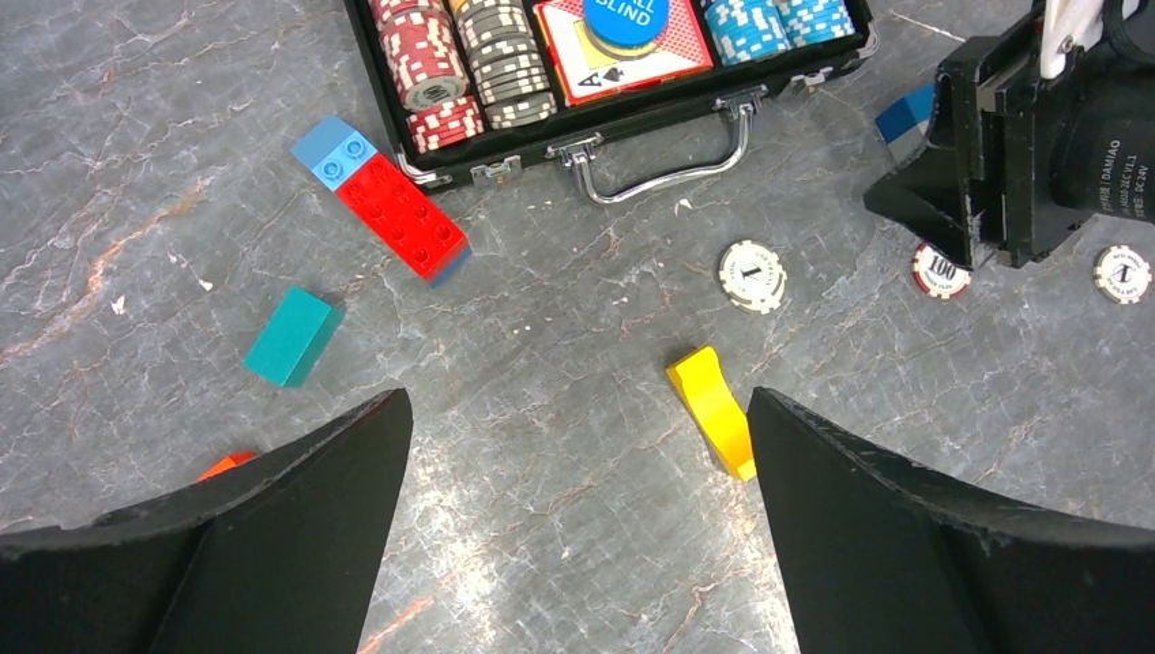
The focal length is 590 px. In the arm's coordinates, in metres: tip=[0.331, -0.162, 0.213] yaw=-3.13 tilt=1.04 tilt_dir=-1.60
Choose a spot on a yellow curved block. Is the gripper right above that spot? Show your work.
Yellow curved block: pixel (695, 374)
Spot straight below the gripper: (556, 412)
Gap right in the picture ≈ 0.078 m
Gap up in the picture ≈ 0.022 m
Picture right, in the arm's axes = (cos(yaw), sin(yaw)) = (cos(-3.13), sin(-3.13)) = (-1.000, -0.012)
Picture up, in the arm's axes = (-sin(yaw), cos(yaw)) = (0.012, -1.000)
Move = gap right × picture right + gap up × picture up = 0.078 × (-1.000, -0.012) + 0.022 × (0.012, -1.000) = (-0.078, -0.023) m
New position = tip + move = (0.331, -0.162) + (-0.078, -0.023) = (0.253, -0.185) m
Distance to move = √((-0.078)² + (-0.023)²) = 0.081 m
Lined up (within 0.02 m)? 0.081 ≥ 0.02, so no
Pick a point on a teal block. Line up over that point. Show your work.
Teal block: pixel (290, 344)
Spot straight below the gripper: (556, 412)
Gap right in the picture ≈ -0.143 m
Gap up in the picture ≈ 0.036 m
Picture right, in the arm's axes = (cos(yaw), sin(yaw)) = (cos(-3.13), sin(-3.13)) = (-1.000, -0.012)
Picture up, in the arm's axes = (-sin(yaw), cos(yaw)) = (0.012, -1.000)
Move = gap right × picture right + gap up × picture up = -0.143 × (-1.000, -0.012) + 0.036 × (0.012, -1.000) = (0.143, -0.034) m
New position = tip + move = (0.331, -0.162) + (0.143, -0.034) = (0.474, -0.196) m
Distance to move = √(0.143² + (-0.034)²) = 0.147 m
Lined up before the move (within 0.02 m)? 0.147 ≥ 0.02, so no
